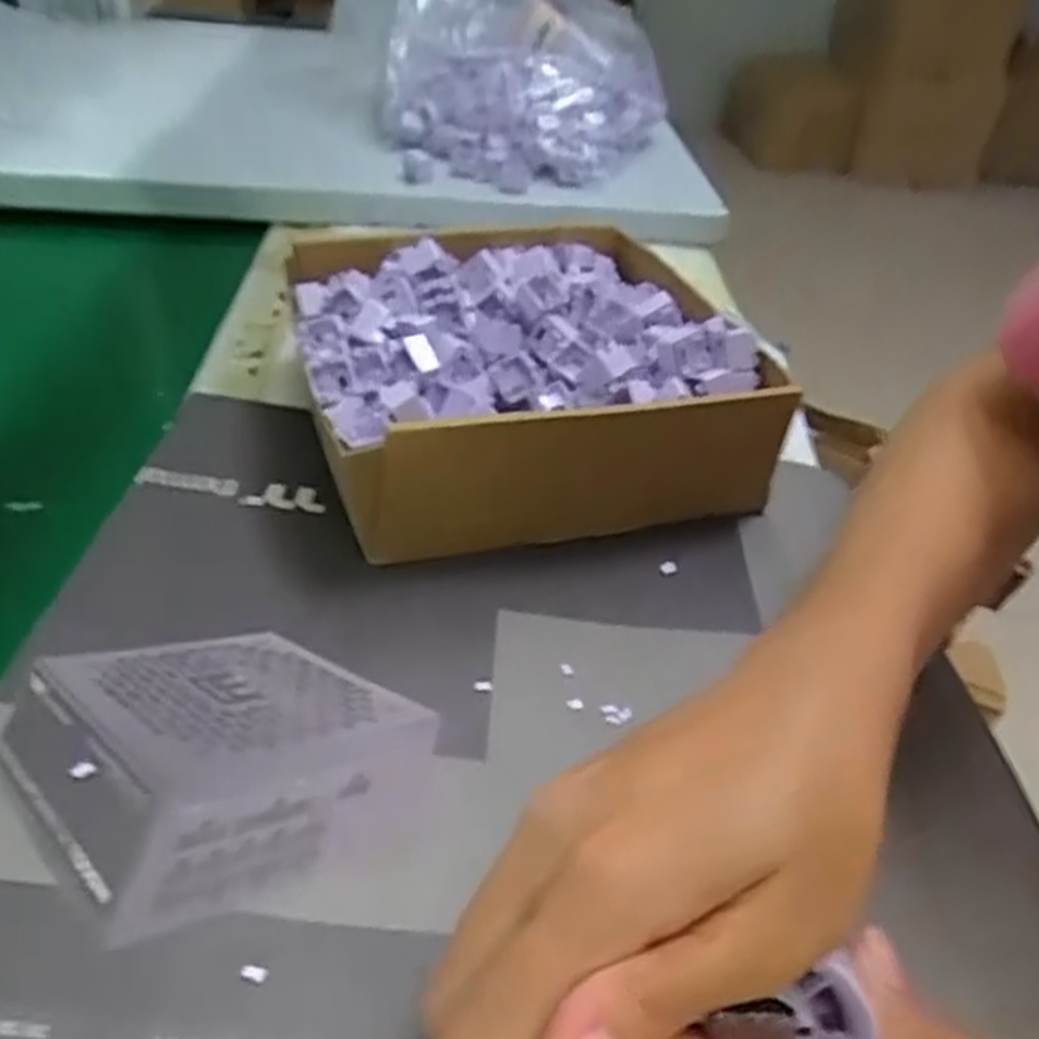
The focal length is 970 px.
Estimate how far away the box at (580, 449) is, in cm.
49.0
